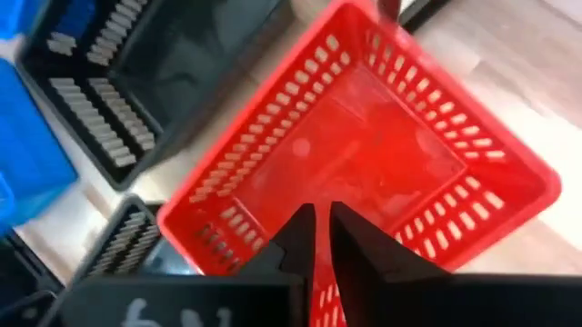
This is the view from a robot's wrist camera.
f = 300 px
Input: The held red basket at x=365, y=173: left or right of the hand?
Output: right
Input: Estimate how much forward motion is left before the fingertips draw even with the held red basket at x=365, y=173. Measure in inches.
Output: 2.9 inches
